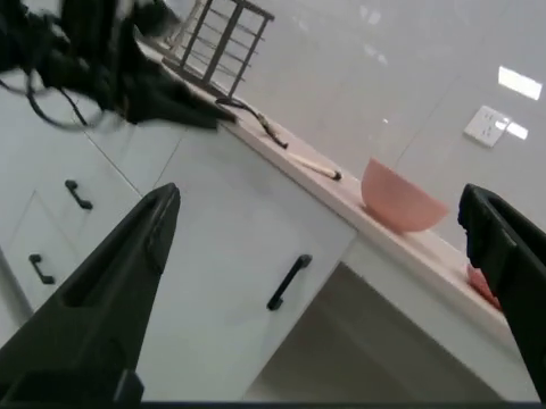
<question>What is the depth separation between the point at (292, 211) and the point at (379, 102), the farther of the two?
A: 142.6 centimetres B: 225.7 centimetres C: 90.0 centimetres D: 56.9 centimetres</question>
<answer>D</answer>
<question>Check which of the point at (519, 34) and the point at (314, 234) is farther from the camera.
A: the point at (519, 34) B: the point at (314, 234)</question>
<answer>A</answer>
<question>I want to know how far the point at (18, 197) is from the camera.
A: 108.5 centimetres B: 337.8 centimetres C: 191.5 centimetres D: 596.0 centimetres</question>
<answer>A</answer>
<question>Which is farther out, the point at (532, 143) or the point at (399, 84)?
A: the point at (532, 143) B: the point at (399, 84)</question>
<answer>B</answer>
<question>If you measured straight from the point at (292, 211) to the point at (532, 143) with a ruler, what would you get?
A: 132.1 centimetres B: 244.1 centimetres C: 71.4 centimetres</question>
<answer>C</answer>
<question>Not the pixel distance, the real one: how far is the point at (314, 234) from the point at (399, 84)?
A: 19.4 centimetres B: 38.4 centimetres C: 76.1 centimetres</question>
<answer>C</answer>
